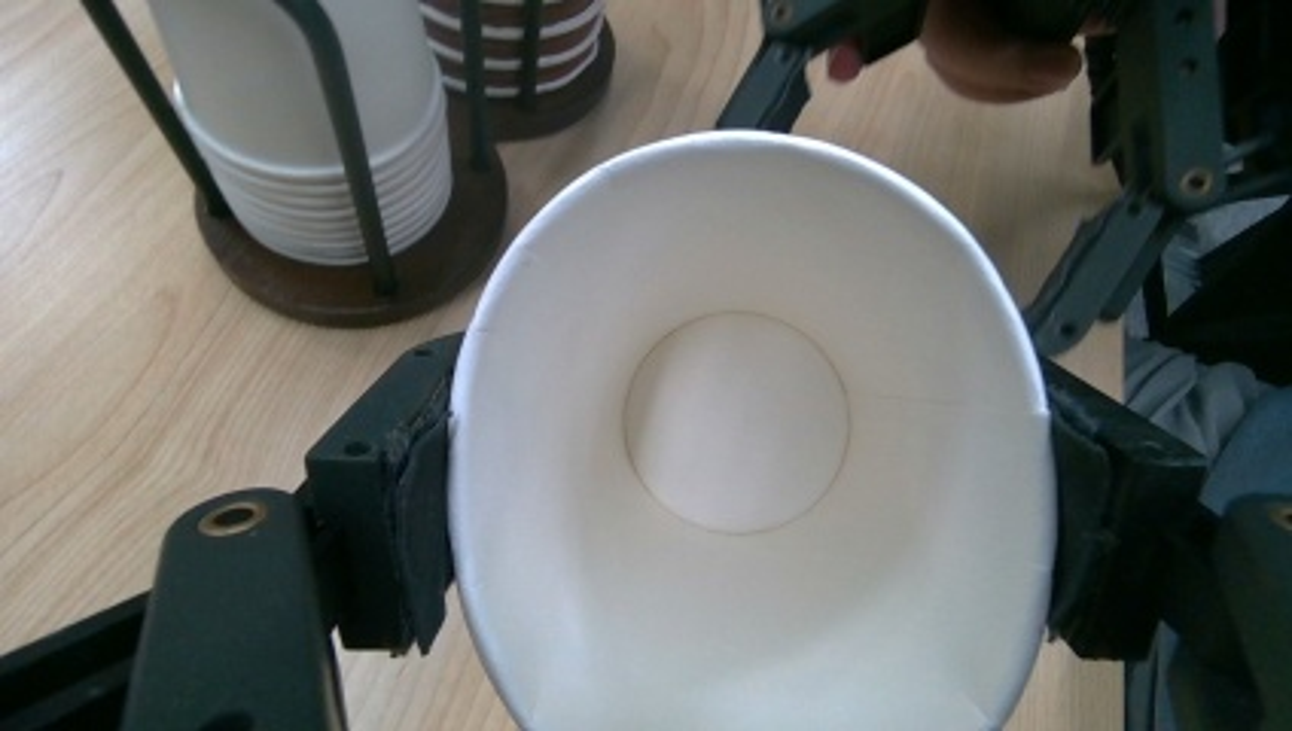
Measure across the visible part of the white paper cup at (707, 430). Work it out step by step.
Real span ~ 7.1 cm
Edges: (455, 430), (1049, 430)
Apparent span = 1049 - 455 = 594 px
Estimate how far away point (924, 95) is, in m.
0.344
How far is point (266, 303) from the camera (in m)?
0.221
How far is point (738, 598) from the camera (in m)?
0.109
